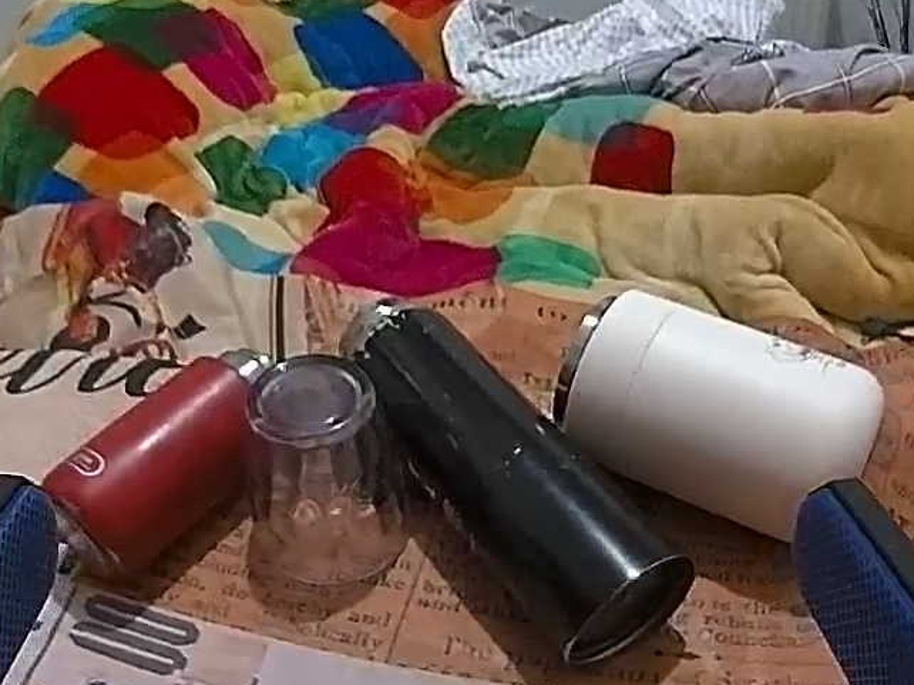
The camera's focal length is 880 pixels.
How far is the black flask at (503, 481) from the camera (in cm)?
35.6
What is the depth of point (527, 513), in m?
0.32
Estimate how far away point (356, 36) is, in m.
1.11
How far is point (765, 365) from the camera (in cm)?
34.4
